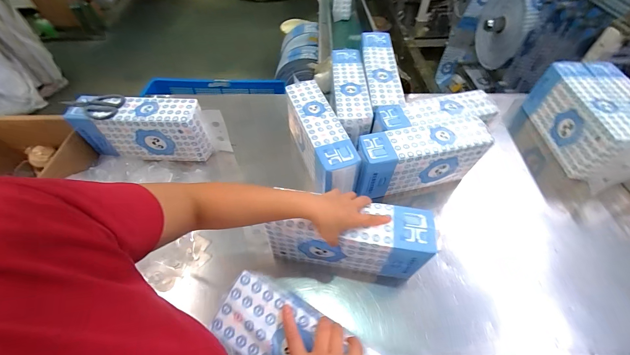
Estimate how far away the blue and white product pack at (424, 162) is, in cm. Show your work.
Opposite edges: (360, 168), (493, 143)
True size ≈ 34.1 cm
Size in pixels = sqrt((493 - 360)^2 + (168 - 143)^2) = 135 px
Focal length ≈ 280 px
Depth = focal length * true size / size in pixels = 280 * 34.1 / 135 = 70.7 cm
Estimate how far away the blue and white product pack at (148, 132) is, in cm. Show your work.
Opposite edges: (66, 121), (206, 126)
True size ≈ 38.6 cm
Size in pixels = sqrt((206 - 66)^2 + (126 - 121)^2) = 140 px
Depth = focal length * true size / size in pixels = 280 * 38.6 / 140 = 77.2 cm
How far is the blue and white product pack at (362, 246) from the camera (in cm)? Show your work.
Opposite edges: (265, 224), (437, 248)
True size ≈ 36.5 cm
Size in pixels = sqrt((437 - 265)^2 + (248 - 224)^2) = 174 px
Depth = focal length * true size / size in pixels = 280 * 36.5 / 174 = 58.7 cm
